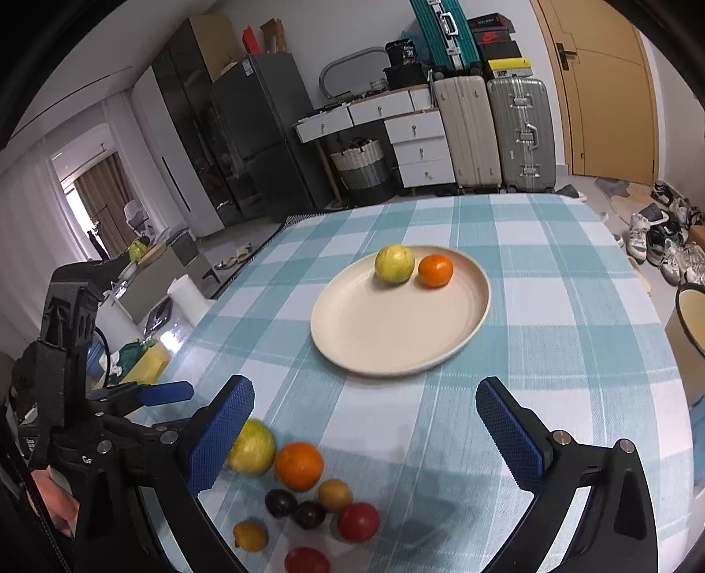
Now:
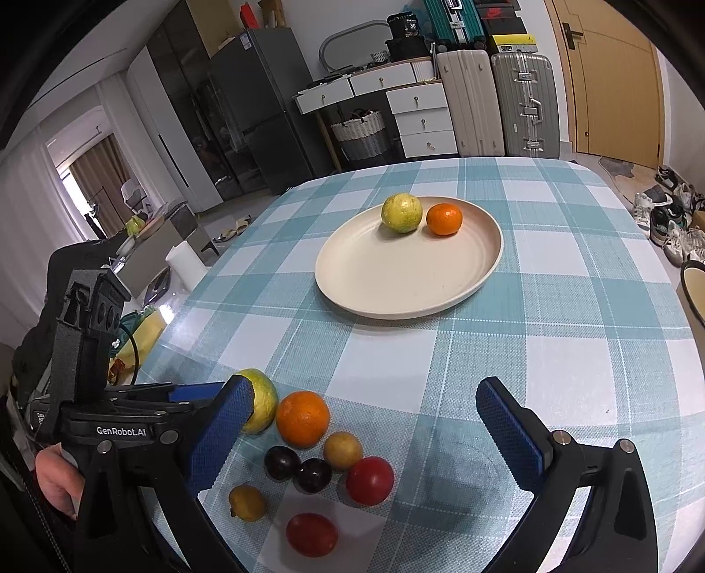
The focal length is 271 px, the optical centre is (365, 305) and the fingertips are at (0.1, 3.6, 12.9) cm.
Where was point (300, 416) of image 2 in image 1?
[297, 463]
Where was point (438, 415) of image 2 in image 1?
[421, 465]
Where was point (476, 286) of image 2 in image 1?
[463, 342]
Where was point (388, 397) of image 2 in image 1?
[376, 448]
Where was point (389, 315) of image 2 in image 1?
[379, 371]
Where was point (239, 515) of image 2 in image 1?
[243, 546]
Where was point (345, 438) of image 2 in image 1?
[337, 484]
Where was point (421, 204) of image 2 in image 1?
[412, 255]
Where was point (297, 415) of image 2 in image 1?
[294, 463]
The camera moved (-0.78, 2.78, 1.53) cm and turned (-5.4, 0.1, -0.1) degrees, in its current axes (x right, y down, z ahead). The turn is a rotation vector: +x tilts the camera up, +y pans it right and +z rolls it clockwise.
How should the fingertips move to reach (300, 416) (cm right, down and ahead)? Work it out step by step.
Same point in image 1: (297, 463)
Lens distortion: too large to triangulate
Estimated depth ≈ 16.5 cm
Right of the camera ≈ -4.3 cm
Down from the camera ≈ 7.3 cm
From the fingertips = (right, down, depth) - fingertips = (-4.3, 7.3, 16.5) - (0.1, 3.6, 12.9) = (-4.4, 3.7, 3.6) cm
Is that point where the fingertips would close? no
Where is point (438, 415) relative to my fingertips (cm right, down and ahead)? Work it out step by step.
Same point in image 1: (421, 465)
Lens distortion: too large to triangulate
Estimated depth ≈ 16.7 cm
Right of the camera ≈ 4.9 cm
Down from the camera ≈ 7.4 cm
From the fingertips = (right, down, depth) - fingertips = (4.9, 7.4, 16.7) - (0.1, 3.6, 12.9) = (4.8, 3.8, 3.8) cm
Is that point where the fingertips would close? no
